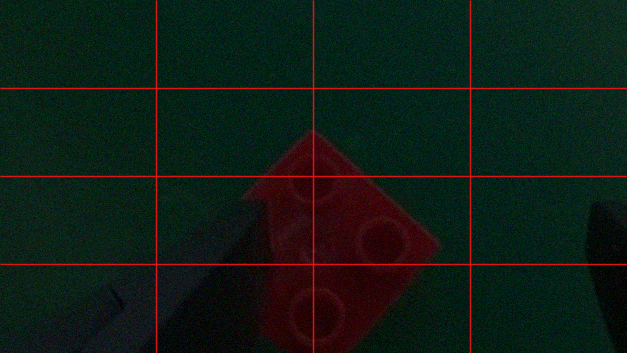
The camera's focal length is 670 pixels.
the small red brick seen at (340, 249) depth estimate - 0.116 metres.
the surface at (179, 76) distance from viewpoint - 0.146 metres.
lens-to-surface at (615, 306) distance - 0.096 metres.
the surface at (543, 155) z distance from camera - 0.141 metres.
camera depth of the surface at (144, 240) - 0.138 metres.
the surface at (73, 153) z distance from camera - 0.143 metres.
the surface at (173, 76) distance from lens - 0.146 metres.
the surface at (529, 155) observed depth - 0.141 metres.
